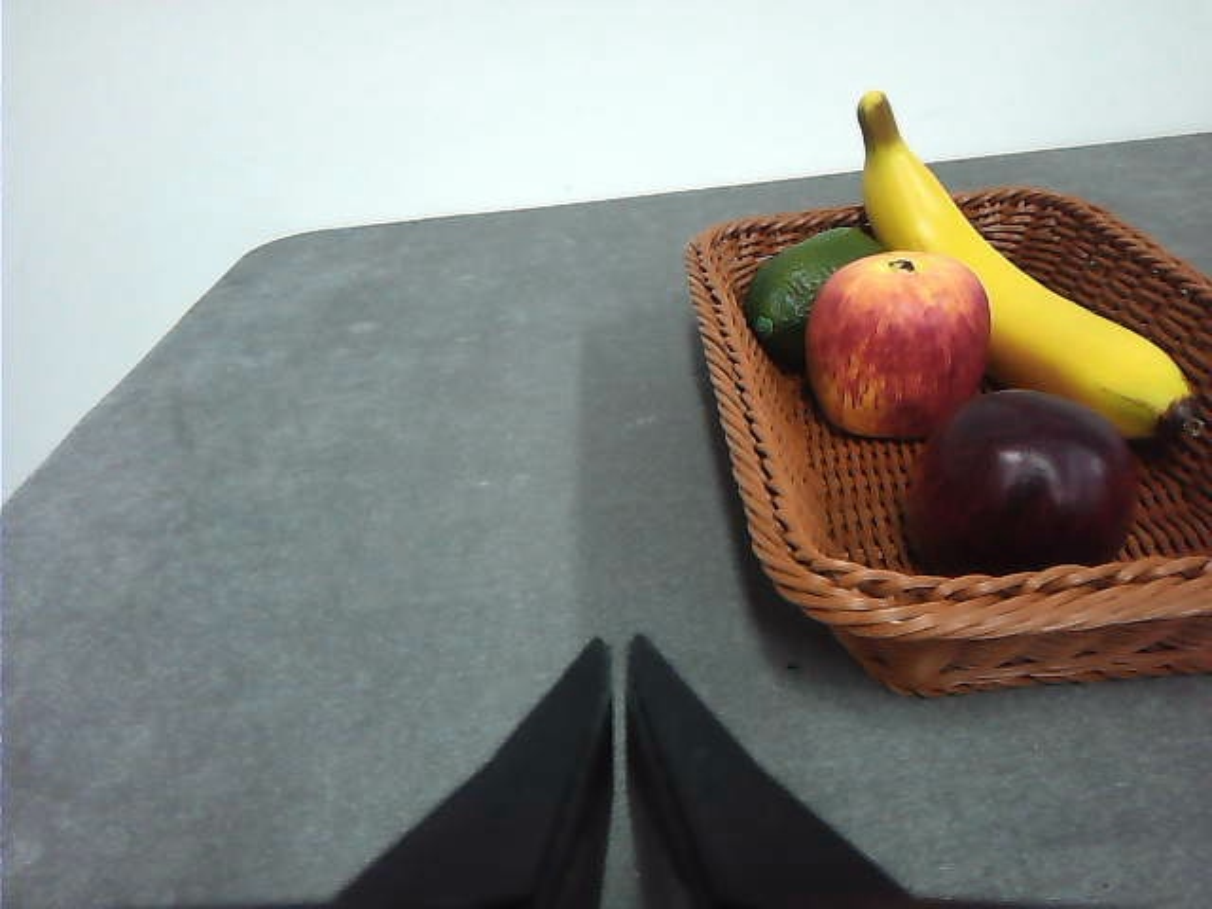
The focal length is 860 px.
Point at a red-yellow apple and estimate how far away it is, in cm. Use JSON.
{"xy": [898, 322], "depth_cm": 31.2}
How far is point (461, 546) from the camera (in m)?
0.334
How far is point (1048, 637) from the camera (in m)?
0.221
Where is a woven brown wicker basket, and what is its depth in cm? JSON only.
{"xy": [822, 491], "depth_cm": 32.3}
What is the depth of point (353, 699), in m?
0.274
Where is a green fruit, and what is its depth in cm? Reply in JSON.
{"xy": [781, 298], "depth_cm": 37.9}
